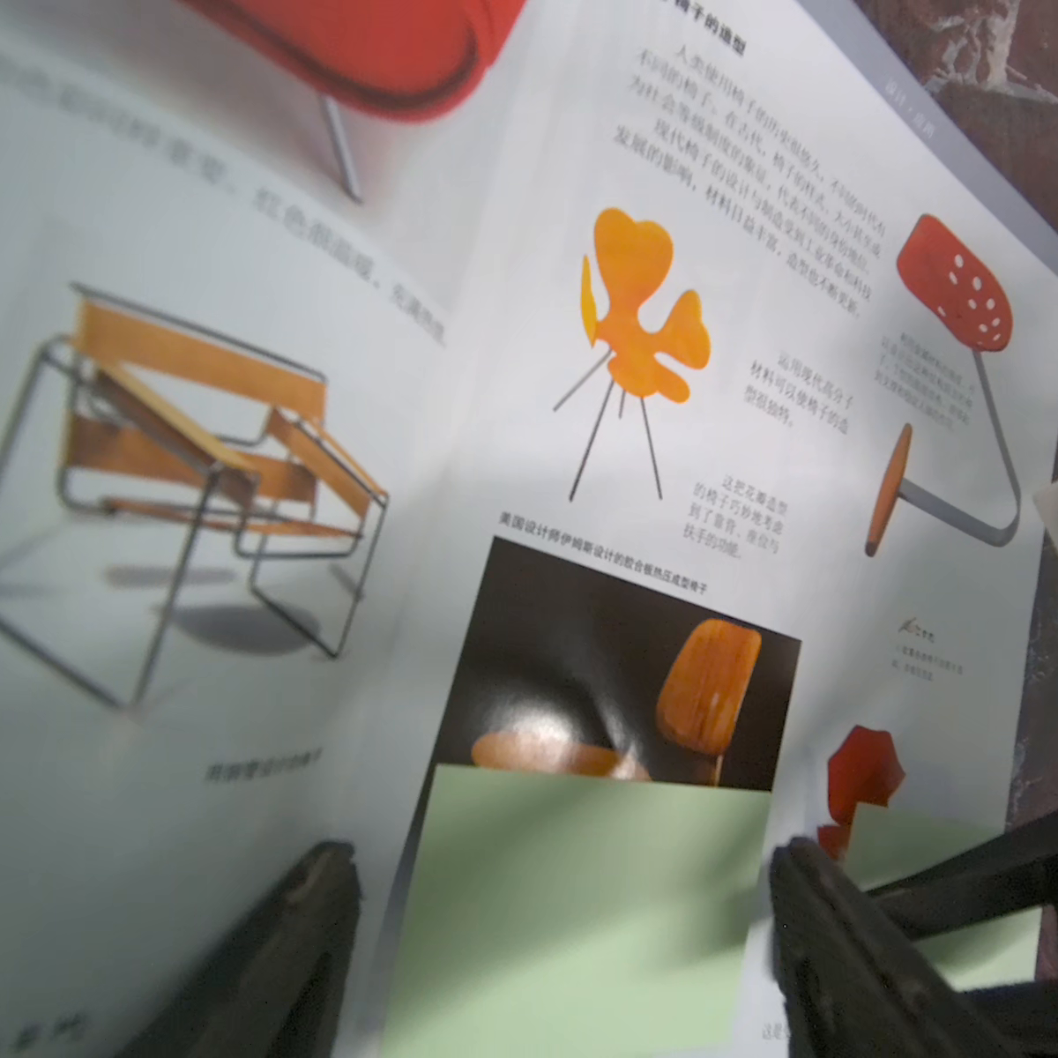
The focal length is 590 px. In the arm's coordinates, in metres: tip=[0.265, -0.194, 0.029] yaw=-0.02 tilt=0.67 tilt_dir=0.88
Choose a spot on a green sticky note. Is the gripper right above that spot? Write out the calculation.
Green sticky note: at (579, 926)
Spot straight below the gripper: (520, 816)
Error right in the picture ≈ 0.012 m
Error up in the picture ≈ -0.023 m
Picture right, in the arm's axes = (cos(yaw), sin(yaw)) = (cos(-0.02), sin(-0.02)) = (1.000, -0.020)
Picture up, in the arm's axes = (-sin(yaw), cos(yaw)) = (0.020, 1.000)
Move = error right × picture right + error up × picture up = 0.012 × (1.000, -0.020) + (-0.023) × (0.020, 1.000) = (0.012, -0.023) m
Goal = tip + move = (0.265, -0.194) + (0.012, -0.023) = (0.277, -0.217) m
Length of the move = √(0.012² + (-0.023)²) = 0.026 m
Lined up (within 0.02 m)? 0.026 ≥ 0.02, so no
